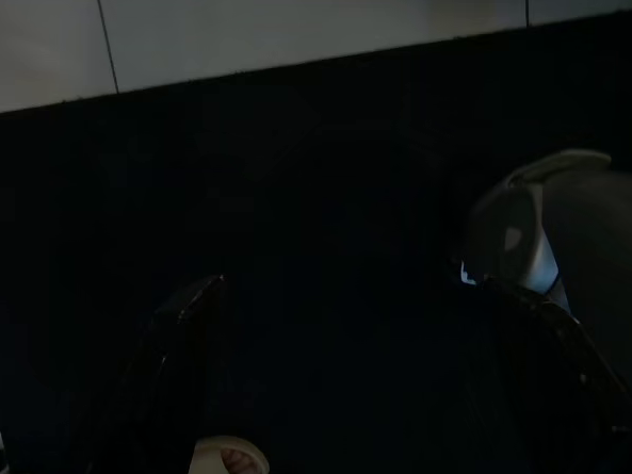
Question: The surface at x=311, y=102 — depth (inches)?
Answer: Approximately 20.5 in

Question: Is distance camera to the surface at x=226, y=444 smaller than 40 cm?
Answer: No

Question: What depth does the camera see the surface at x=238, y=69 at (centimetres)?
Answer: Approximately 52.0 cm

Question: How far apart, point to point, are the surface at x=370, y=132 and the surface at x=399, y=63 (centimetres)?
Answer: Approximately 8.9 cm

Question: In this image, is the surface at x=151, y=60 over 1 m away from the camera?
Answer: No

